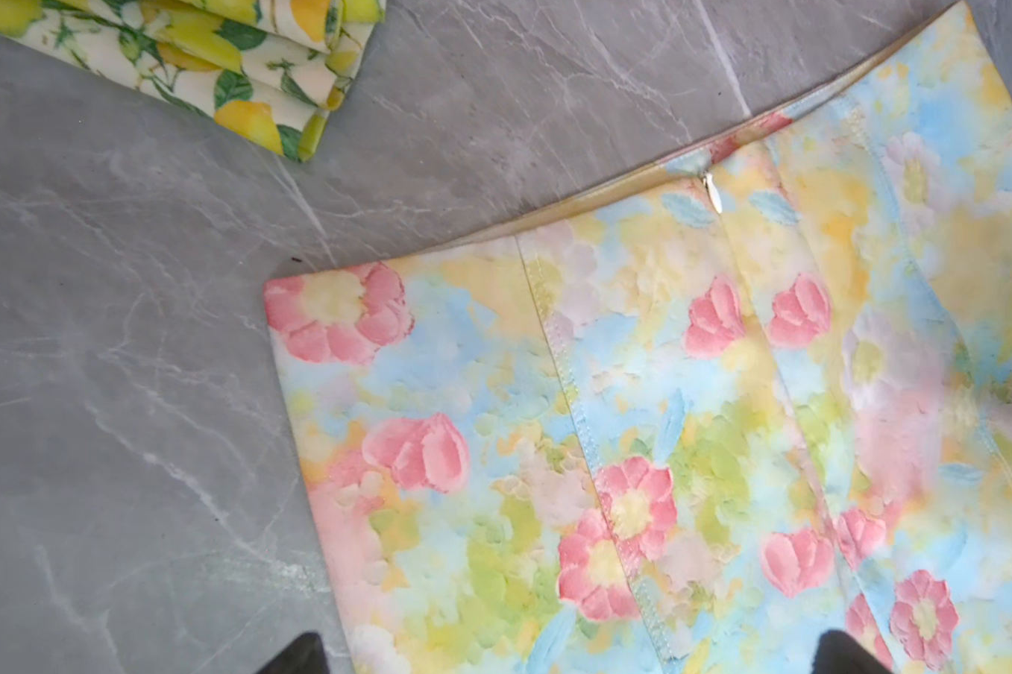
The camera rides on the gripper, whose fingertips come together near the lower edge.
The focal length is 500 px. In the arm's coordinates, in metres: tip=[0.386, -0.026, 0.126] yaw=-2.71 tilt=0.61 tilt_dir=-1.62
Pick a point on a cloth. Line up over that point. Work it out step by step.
Cloth: pixel (758, 407)
Where the gripper would land: (492, 530)
Error right in the picture ≈ 0.126 m
Error up in the picture ≈ 0.046 m
Picture right, in the arm's axes = (cos(yaw), sin(yaw)) = (cos(-2.71), sin(-2.71)) = (-0.908, -0.418)
Picture up, in the arm's axes = (-sin(yaw), cos(yaw)) = (0.418, -0.908)
Move = error right × picture right + error up × picture up = 0.126 × (-0.908, -0.418) + 0.046 × (0.418, -0.908) = (-0.095, -0.094) m
New position = tip + move = (0.386, -0.026) + (-0.095, -0.094) = (0.291, -0.120) m
Length of the move = √((-0.095)² + (-0.094)²) = 0.134 m
Lined up before the move (within 0.02 m)? 0.134 ≥ 0.02, so no
